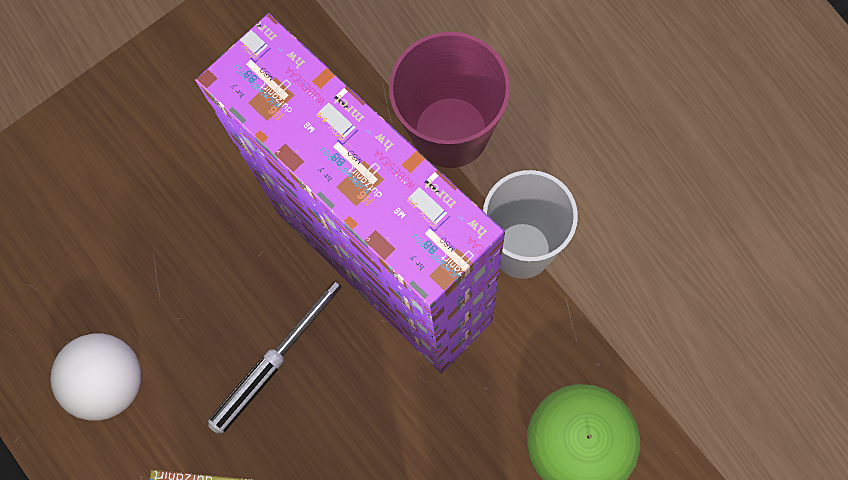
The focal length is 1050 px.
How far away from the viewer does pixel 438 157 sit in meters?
0.834

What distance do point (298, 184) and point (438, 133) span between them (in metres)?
0.296

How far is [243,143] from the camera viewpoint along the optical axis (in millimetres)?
659

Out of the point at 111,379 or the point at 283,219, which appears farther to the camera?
the point at 283,219

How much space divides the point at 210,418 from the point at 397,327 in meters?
0.162

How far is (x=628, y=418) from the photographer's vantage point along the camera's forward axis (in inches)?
29.72

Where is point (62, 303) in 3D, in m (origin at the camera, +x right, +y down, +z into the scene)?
(-0.296, 0.052, 0.856)

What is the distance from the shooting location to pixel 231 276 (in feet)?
2.811

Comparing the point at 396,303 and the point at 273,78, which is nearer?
the point at 273,78

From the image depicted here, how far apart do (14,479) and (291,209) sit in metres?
0.946

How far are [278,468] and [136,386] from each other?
0.126 m

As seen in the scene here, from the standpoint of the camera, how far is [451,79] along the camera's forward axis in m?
0.857

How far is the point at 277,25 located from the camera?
605mm

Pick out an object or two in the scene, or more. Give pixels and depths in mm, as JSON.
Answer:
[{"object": "cup", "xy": [449, 96], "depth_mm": 882}]

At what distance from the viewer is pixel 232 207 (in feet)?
2.860

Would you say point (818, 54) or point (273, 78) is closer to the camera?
point (273, 78)

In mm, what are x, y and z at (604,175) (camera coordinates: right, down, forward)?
(150, -53, 867)

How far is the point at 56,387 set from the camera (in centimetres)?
78.2
